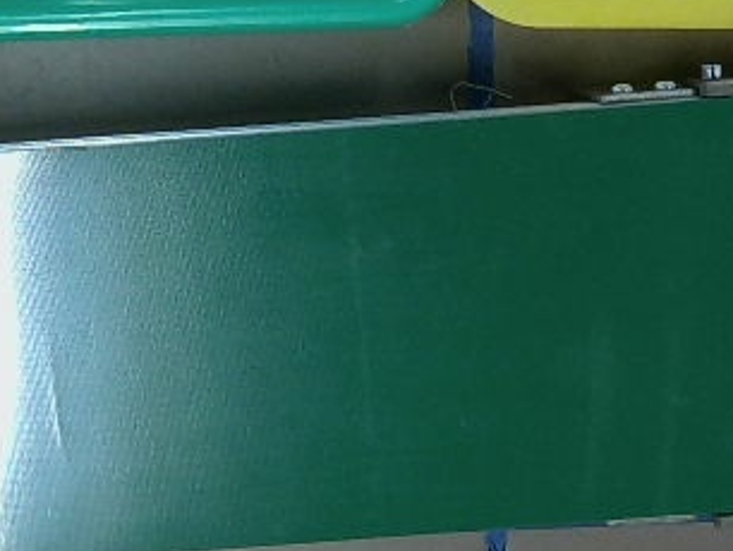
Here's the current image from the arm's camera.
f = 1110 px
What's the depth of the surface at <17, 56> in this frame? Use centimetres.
roughly 44.8 centimetres
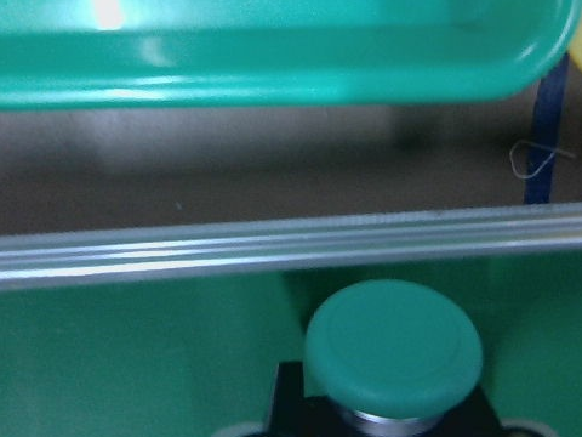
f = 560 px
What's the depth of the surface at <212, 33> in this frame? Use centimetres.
roughly 18.9 centimetres
